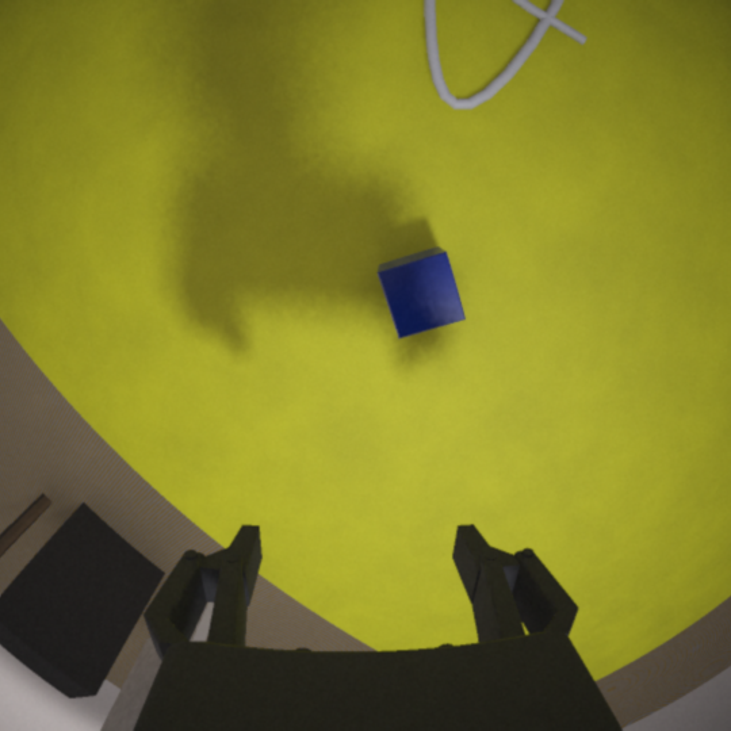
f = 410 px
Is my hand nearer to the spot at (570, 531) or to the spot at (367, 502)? spot at (367, 502)
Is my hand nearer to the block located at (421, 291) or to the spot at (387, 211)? block located at (421, 291)
